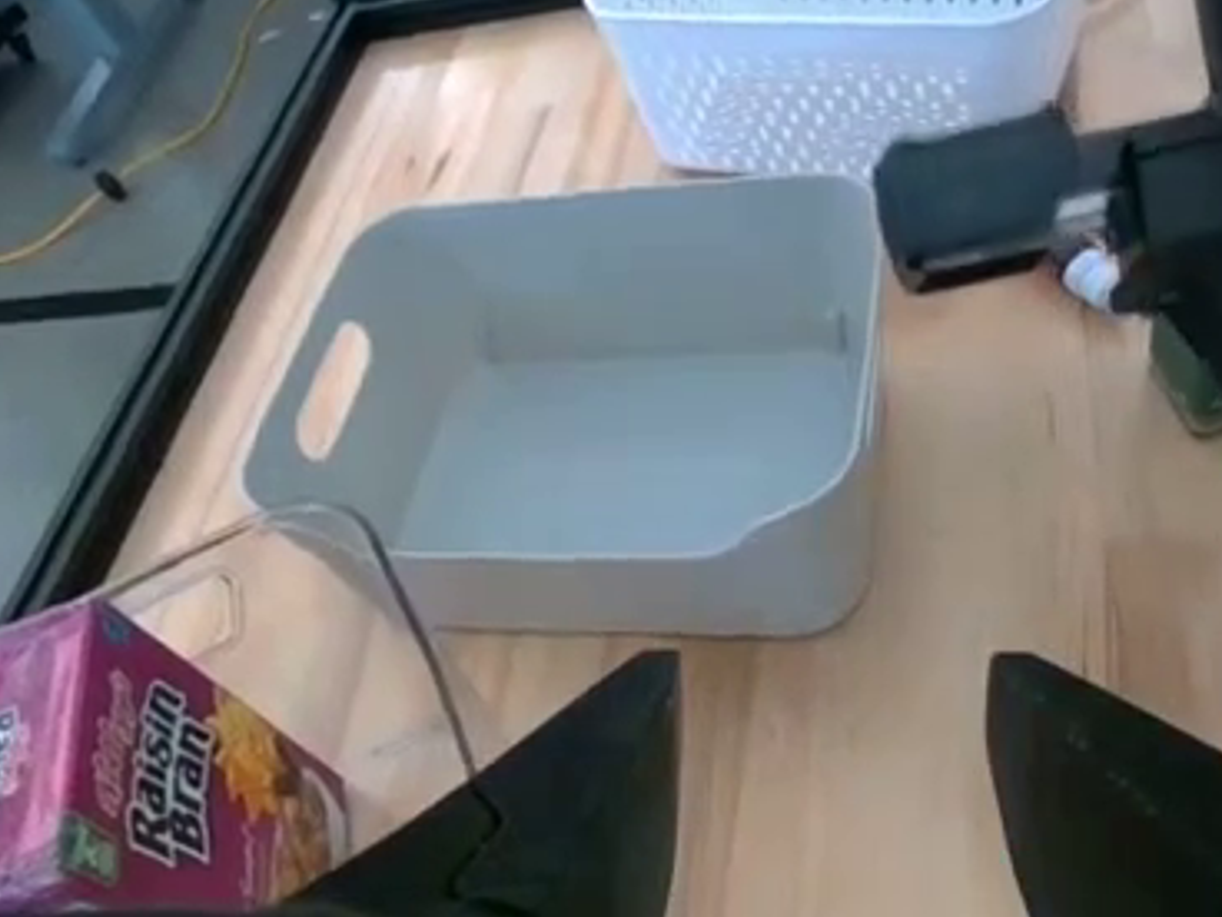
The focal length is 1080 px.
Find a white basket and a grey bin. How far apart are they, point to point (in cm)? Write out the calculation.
White basket: pixel (818, 34), depth ≈ 40.5 cm
Grey bin: pixel (596, 460), depth ≈ 40.9 cm
Offset across the image ≈ 18.1 cm
Depth offset = 40.9 - 40.5 = 0.4 cm
Straight-line distance = √(offset across the image² + depth offset²) = √(18.1² + 0.4²) = 18.1 cm
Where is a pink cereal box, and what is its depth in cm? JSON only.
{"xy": [111, 792], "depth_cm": 23.8}
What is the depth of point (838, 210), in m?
0.360
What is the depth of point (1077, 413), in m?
0.378
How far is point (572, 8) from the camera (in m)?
0.610
